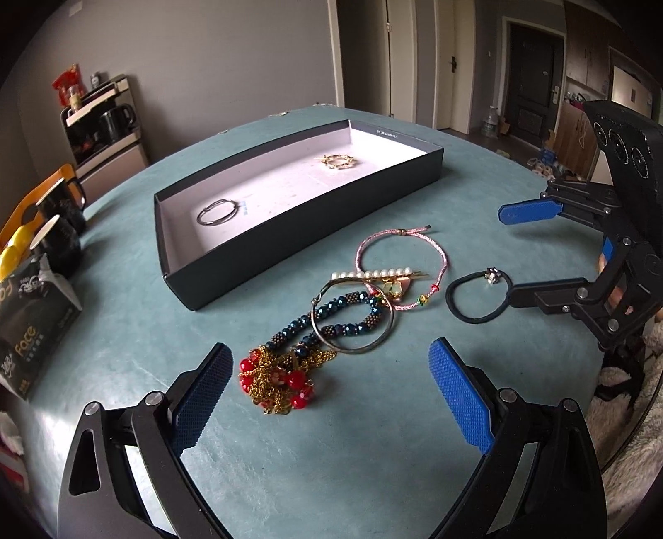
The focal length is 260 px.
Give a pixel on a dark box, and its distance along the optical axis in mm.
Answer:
(304, 227), 191 mm

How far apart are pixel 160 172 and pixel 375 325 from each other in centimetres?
51.6

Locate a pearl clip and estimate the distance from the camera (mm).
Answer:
(373,275), 173 mm

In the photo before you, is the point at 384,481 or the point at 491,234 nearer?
the point at 384,481

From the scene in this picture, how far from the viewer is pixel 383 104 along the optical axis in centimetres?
212.7

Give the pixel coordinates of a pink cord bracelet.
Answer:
[400, 265]

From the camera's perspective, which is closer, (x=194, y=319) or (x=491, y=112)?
(x=194, y=319)

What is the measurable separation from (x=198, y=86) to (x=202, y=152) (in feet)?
3.384

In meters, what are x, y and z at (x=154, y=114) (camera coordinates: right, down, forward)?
(-0.938, -0.847, 0.909)

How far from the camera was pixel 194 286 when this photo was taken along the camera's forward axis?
158 mm

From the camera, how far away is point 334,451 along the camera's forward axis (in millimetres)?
106

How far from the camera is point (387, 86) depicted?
1.964 meters

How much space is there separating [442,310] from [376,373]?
0.062 m

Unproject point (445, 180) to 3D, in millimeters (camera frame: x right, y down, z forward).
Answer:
(138, -113, 273)

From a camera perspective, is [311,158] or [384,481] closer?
[384,481]

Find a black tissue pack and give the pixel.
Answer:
(29,328)

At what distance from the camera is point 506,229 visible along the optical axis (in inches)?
8.16

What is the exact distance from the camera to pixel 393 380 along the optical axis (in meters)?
0.129

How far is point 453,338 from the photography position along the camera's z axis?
142 millimetres

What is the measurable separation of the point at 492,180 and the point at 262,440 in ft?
1.211

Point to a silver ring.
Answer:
[216,212]

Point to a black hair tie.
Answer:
[481,297]

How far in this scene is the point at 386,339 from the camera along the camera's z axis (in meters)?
0.148
